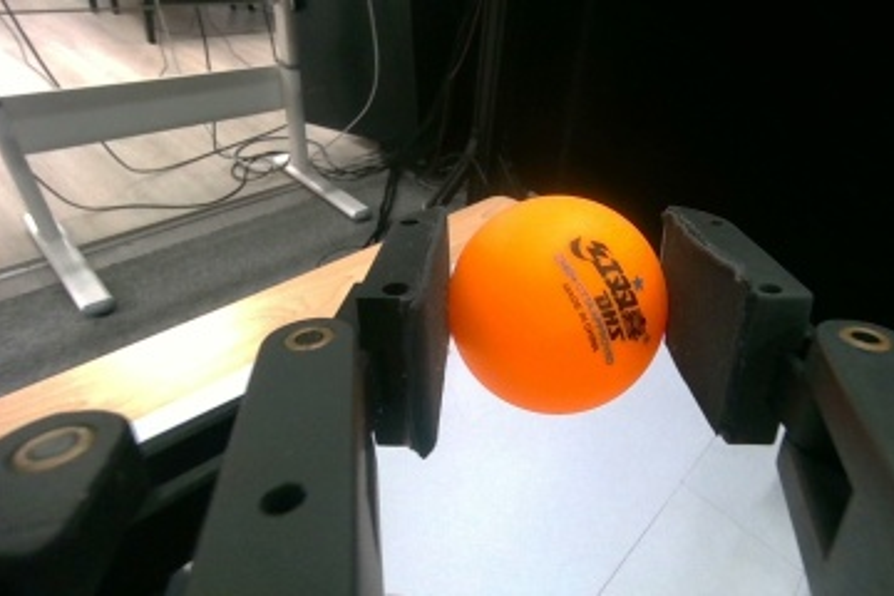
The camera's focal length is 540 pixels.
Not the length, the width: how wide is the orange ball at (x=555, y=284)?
approximately 4.4 cm

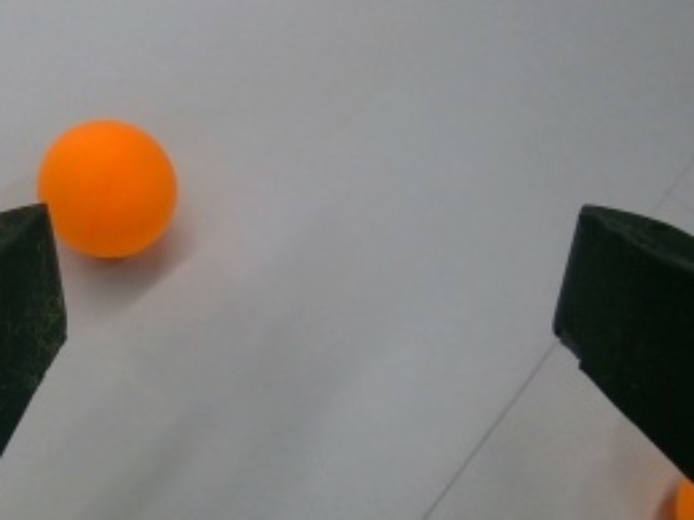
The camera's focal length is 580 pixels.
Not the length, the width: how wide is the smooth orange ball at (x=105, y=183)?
approximately 3.8 cm

